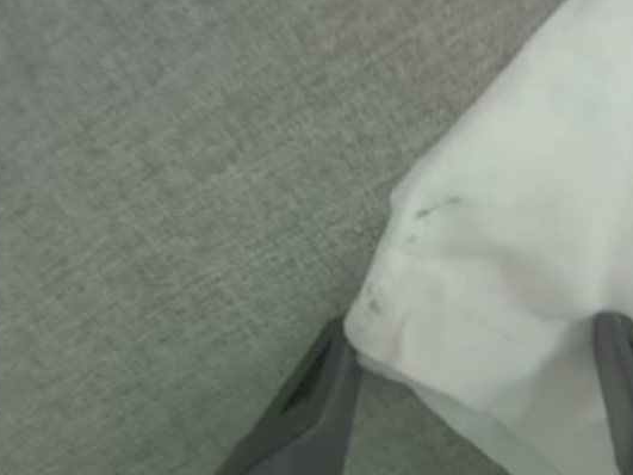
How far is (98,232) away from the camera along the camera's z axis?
0.126m

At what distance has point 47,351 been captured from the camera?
13.2 centimetres

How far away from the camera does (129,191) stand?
12.4 centimetres

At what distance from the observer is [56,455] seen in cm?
13.3
